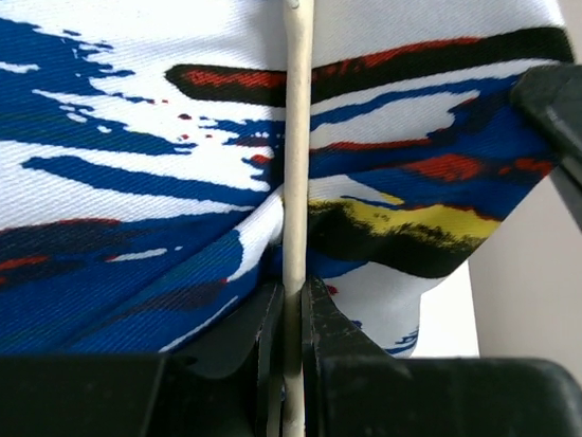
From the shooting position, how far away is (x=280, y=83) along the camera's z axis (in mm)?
133

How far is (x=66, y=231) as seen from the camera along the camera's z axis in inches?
3.94

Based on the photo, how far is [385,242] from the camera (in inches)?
5.19

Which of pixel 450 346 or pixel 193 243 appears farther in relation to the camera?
pixel 450 346

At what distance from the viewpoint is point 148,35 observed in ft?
0.376

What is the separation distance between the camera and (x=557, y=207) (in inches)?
17.24

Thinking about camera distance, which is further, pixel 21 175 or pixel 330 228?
pixel 330 228

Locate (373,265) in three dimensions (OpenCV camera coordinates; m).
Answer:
(0.027, 0.015, 0.135)

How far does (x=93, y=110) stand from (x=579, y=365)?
0.529 metres

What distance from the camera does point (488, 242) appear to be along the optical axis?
0.482 metres

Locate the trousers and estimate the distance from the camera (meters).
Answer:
(126, 188), 0.109 meters

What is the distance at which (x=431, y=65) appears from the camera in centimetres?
12.0

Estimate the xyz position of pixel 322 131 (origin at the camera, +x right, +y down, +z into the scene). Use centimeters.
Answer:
(1.0, -2.8, 13.4)

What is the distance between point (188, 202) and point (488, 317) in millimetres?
472

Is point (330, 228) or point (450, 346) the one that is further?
point (450, 346)

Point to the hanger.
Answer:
[298, 135]

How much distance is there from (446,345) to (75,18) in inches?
14.22

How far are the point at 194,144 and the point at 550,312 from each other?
0.475 metres

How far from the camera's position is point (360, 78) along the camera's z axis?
0.128 meters
